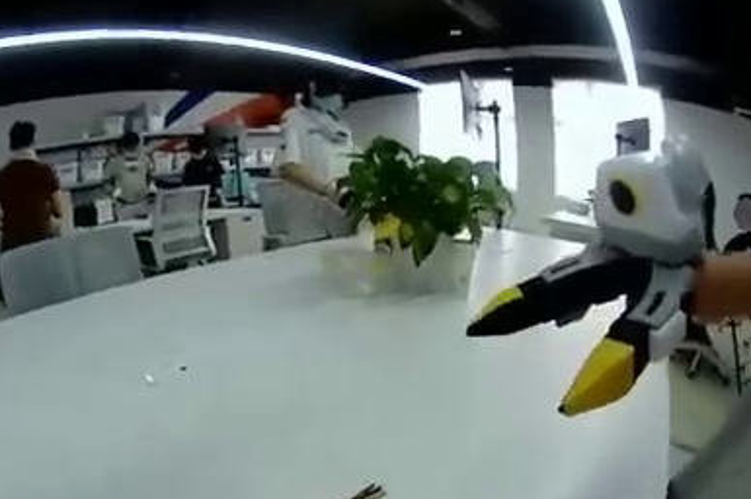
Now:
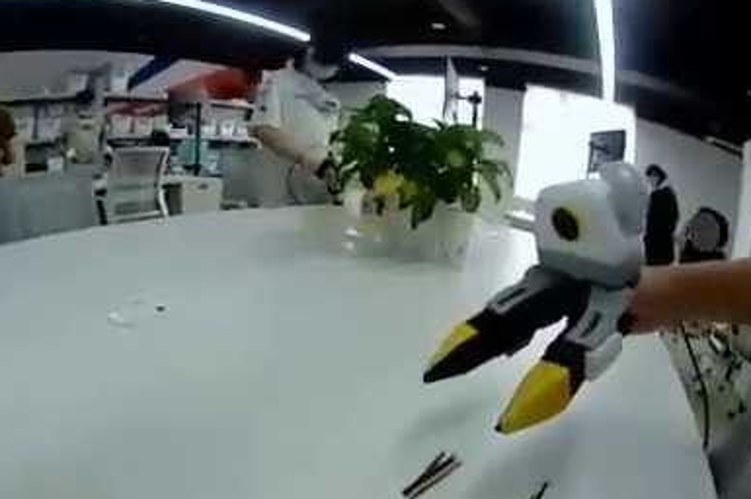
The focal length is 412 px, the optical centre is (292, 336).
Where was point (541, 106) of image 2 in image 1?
[569, 99]
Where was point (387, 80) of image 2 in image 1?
[417, 91]
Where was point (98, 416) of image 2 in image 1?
[130, 457]
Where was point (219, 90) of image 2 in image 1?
[255, 118]
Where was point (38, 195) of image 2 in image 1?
[84, 254]
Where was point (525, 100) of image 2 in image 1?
[554, 95]
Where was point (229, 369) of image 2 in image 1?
[228, 418]
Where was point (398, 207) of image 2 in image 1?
[401, 247]
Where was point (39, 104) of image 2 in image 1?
[81, 147]
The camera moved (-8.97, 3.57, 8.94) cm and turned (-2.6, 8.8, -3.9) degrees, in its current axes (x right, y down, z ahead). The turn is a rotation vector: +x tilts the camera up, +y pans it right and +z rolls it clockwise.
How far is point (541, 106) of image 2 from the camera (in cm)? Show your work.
In image 1: (569, 99)
Lens distortion: too large to triangulate
Depth ~ 411.7 cm
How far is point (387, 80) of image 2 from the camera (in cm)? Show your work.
In image 1: (417, 91)
Lens distortion: too large to triangulate
Depth ~ 528.9 cm
